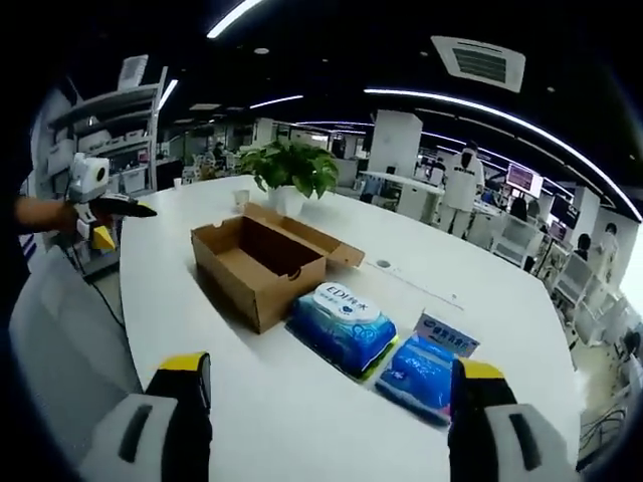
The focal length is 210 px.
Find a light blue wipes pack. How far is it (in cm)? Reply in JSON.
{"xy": [336, 321], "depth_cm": 28.0}
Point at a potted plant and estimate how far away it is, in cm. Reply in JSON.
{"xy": [295, 170], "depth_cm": 69.8}
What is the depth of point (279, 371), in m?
0.261
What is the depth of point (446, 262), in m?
0.641
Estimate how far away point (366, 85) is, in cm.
327.8
